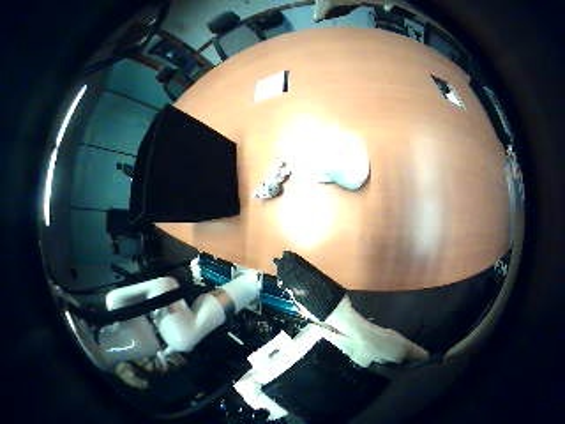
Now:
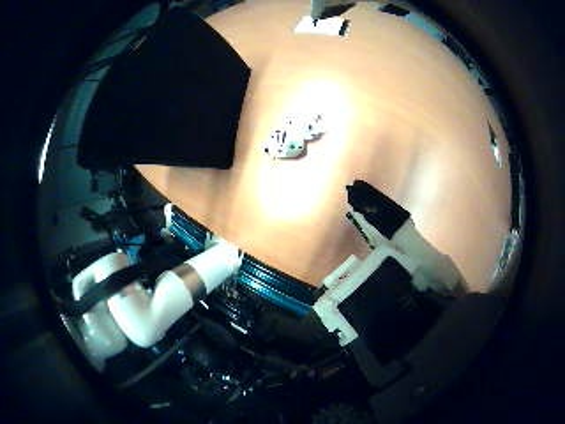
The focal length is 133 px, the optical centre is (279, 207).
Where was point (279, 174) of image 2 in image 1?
[271, 208]
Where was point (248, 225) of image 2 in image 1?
[259, 250]
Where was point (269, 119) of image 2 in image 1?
[255, 175]
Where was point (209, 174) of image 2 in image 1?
[225, 222]
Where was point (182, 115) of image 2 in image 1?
[202, 187]
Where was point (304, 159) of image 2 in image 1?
[284, 195]
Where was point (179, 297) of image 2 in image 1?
[214, 311]
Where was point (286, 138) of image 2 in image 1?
[266, 184]
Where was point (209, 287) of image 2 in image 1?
[238, 305]
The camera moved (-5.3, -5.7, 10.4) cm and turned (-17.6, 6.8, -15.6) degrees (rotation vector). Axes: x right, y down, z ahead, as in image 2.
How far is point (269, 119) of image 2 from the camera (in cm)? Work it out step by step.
Same point in image 1: (255, 175)
Lens distortion: too large to triangulate
Estimated depth ~ 24.4 cm
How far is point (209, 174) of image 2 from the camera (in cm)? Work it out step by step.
Same point in image 1: (225, 222)
Lens distortion: too large to triangulate
Estimated depth ~ 31.0 cm
